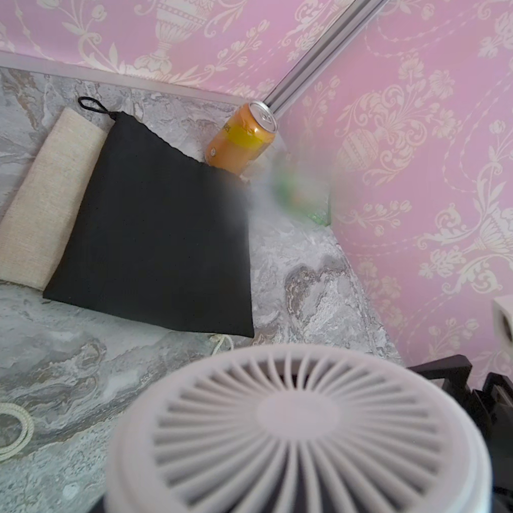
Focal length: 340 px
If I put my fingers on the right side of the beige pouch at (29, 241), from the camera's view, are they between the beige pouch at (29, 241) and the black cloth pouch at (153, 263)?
Yes.
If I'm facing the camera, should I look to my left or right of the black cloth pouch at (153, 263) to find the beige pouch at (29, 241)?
Right.
